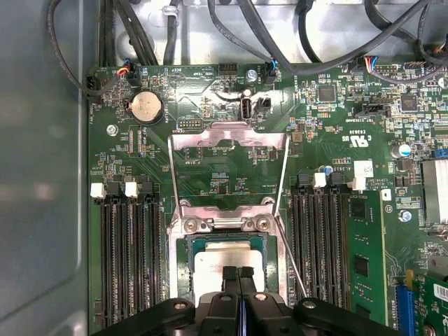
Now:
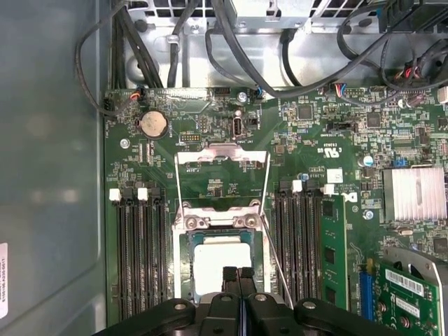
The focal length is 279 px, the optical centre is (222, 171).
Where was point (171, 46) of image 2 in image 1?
[169, 19]
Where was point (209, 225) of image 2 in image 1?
[213, 228]
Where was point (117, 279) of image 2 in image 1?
[101, 293]
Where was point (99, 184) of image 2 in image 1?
[80, 178]
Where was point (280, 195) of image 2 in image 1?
[299, 192]
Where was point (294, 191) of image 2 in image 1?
[316, 186]
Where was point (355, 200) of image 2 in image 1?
[388, 198]
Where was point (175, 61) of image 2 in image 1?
[173, 37]
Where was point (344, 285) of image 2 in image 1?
[382, 304]
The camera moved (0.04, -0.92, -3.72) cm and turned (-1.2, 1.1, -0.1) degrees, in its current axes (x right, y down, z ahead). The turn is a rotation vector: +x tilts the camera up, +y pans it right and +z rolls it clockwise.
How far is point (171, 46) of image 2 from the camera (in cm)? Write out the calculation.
Same point in image 1: (169, 19)
Lens distortion: small
Corrected for the turn = (169, 19) rotated by (1.2, -1.1, 0.1) degrees = (163, 11)
Shift in y = 11 − 46 = -35 px
Pixels from centre = 11 − 171 = -160 px
Depth = (focal length × move down − pixels from centre × move ahead) ÷ shift = (279 × (-0.92) − (-160) × (-3.72)) ÷ (-35) = (-256.68 − 595.2) ÷ (-35) = -851.88 ÷ (-35) = 24.3 cm
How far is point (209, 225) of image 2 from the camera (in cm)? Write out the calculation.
Same point in image 1: (213, 228)
Lens distortion: small
Corrected for the turn = (213, 228) rotated by (1.2, -1.1, 0.1) degrees = (208, 222)
Shift in y = 222 − 225 = -3 px, too small to triangulate
Estimated depth ≈ 21.6 cm
